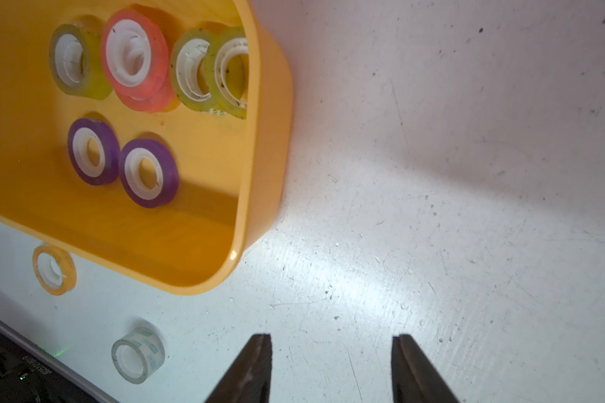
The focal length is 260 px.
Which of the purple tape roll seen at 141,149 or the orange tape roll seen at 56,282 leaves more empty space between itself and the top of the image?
The orange tape roll.
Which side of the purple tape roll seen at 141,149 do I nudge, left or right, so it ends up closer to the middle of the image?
Left.
